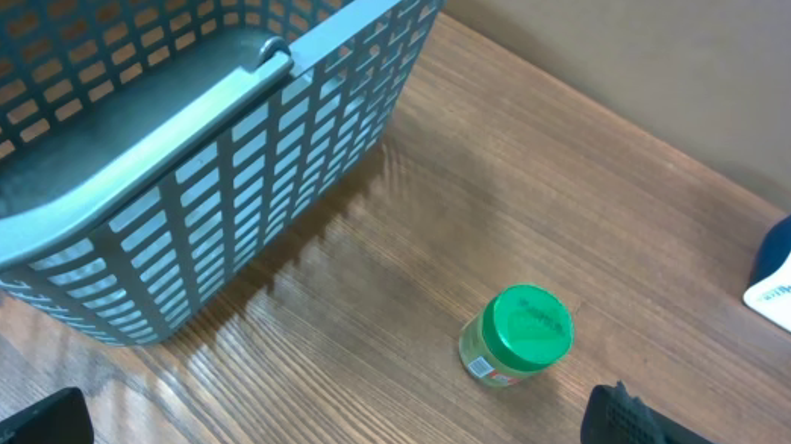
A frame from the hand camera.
Question: The jar length?
A) 234 mm
B) 99 mm
C) 152 mm
Answer: B

Question: Tell me the width of the jar in the real world.
A) 124 mm
B) 61 mm
C) 249 mm
Answer: B

Question: The grey basket seen at (114, 112) to the jar seen at (517, 337), how far?
A) 240 mm
B) 445 mm
Answer: B

